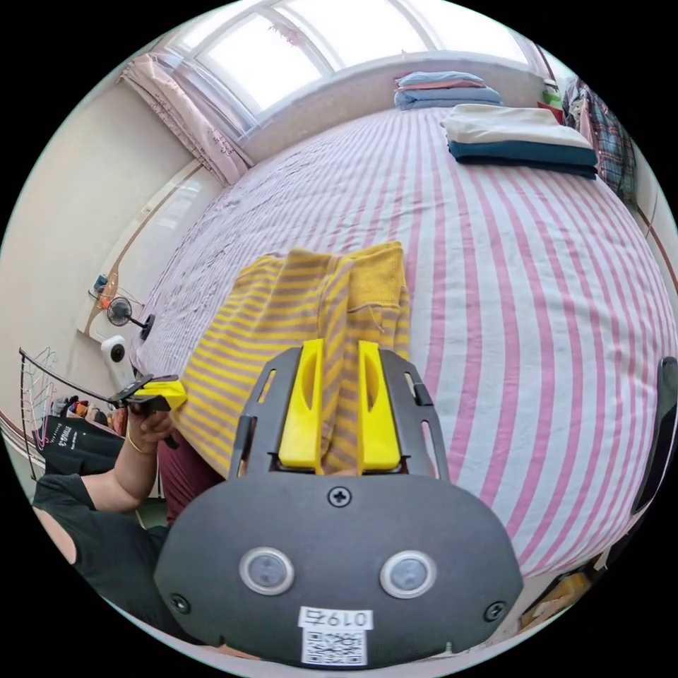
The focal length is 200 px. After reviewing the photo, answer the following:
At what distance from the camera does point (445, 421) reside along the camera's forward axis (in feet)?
0.617

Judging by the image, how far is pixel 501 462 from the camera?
0.139 metres

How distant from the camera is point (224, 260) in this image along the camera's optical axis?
2.401ft

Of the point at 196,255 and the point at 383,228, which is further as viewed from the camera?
the point at 196,255

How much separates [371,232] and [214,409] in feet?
1.400

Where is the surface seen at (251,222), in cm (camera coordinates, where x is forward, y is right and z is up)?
(77.5, -42.7, 56.9)

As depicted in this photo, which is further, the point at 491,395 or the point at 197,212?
the point at 197,212

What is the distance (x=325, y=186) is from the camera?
0.573 metres

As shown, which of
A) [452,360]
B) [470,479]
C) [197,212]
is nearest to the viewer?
[470,479]

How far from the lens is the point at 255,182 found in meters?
1.239

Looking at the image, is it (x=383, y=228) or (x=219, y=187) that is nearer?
(x=383, y=228)

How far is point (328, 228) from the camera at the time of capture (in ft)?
1.440

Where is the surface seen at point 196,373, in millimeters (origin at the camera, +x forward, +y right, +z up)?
(302, -266, -55)

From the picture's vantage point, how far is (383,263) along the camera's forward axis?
27.0cm

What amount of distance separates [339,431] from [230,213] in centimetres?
161.7

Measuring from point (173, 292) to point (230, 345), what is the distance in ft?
4.125

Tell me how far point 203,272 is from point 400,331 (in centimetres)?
106.9

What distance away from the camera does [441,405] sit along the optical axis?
19.8cm

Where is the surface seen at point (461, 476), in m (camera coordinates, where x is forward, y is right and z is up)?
(0.154, 0.124, -0.137)

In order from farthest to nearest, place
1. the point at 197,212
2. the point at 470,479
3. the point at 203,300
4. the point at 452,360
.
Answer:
the point at 197,212
the point at 203,300
the point at 452,360
the point at 470,479

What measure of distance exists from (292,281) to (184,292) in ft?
3.338

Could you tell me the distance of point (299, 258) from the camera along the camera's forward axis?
1.015 ft

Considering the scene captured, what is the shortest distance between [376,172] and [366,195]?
0.150 m
